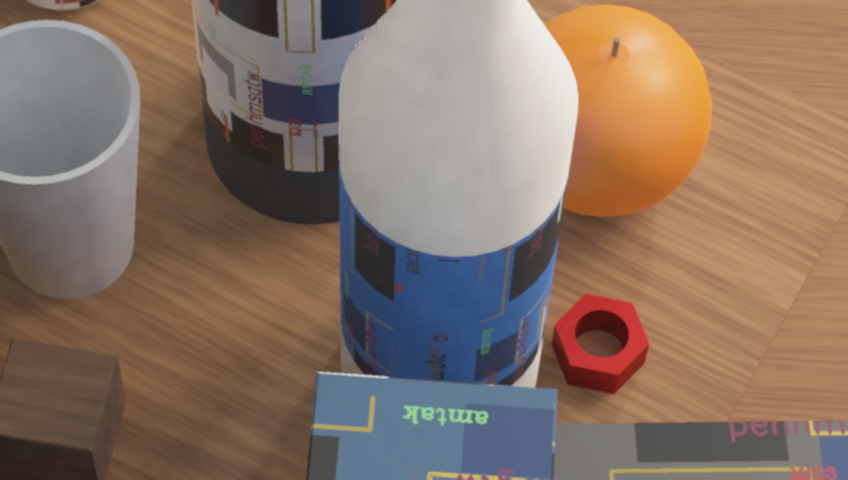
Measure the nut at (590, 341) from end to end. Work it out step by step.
True size ≈ 3.6 cm
Opposite edges: (553, 334), (646, 353)
Size in the image = √((646 - 553)² + (353 - 334)²) = 95 px
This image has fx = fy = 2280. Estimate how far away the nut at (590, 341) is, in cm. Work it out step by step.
Depth = focal length · true size / size in the image = 2280 · 3.6 / 95 = 86.4 cm
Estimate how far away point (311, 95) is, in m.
0.836
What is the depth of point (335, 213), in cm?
91.0
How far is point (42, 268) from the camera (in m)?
0.870
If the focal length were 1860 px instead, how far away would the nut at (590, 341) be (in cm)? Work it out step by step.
Depth = focal length · true size / size in the image = 1860 · 3.6 / 95 = 70.5 cm
